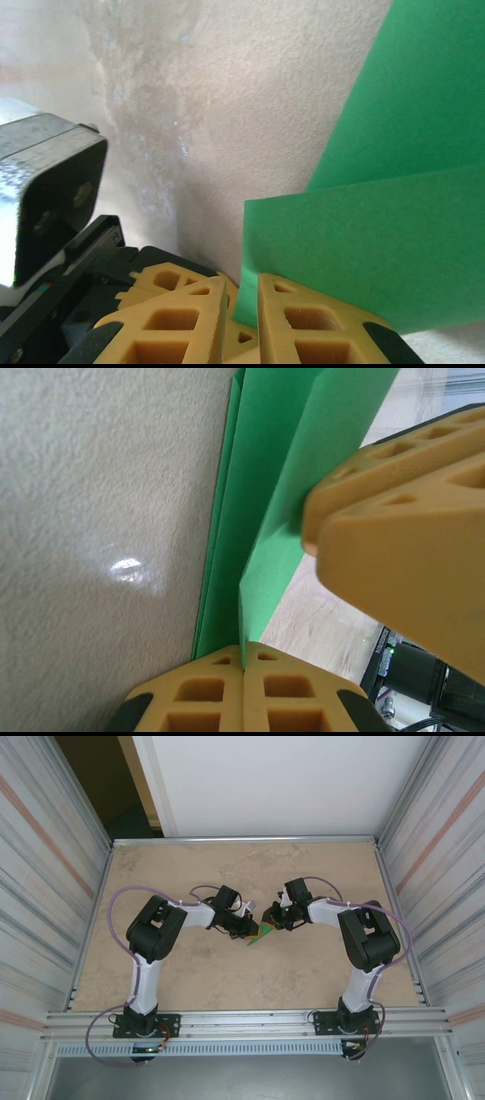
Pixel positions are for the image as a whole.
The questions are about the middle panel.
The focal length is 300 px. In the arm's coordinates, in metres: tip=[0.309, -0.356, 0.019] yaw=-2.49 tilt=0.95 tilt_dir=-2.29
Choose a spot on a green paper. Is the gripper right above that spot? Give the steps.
Green paper: pixel (280, 482)
Where the gripper would land: (229, 650)
Offset right in the image ≈ -0.001 m
Offset up in the image ≈ 0.053 m
Image right, in the arm's axes = (cos(yaw), sin(yaw)) = (cos(-2.49), sin(-2.49)) = (-0.795, -0.606)
Image up, in the arm's axes = (-sin(yaw), cos(yaw)) = (0.606, -0.795)
Move = offset right * image right + offset up * image up = -0.001 * (-0.795, -0.606) + 0.053 * (0.606, -0.795) = (0.033, -0.042) m
New position = tip + move = (0.309, -0.356) + (0.033, -0.042) = (0.342, -0.398) m
Distance to move = sqrt(0.033^2 + (-0.042)^2) = 0.053 m
Lined up (within 0.02 m)? 0.053 >= 0.02, so no
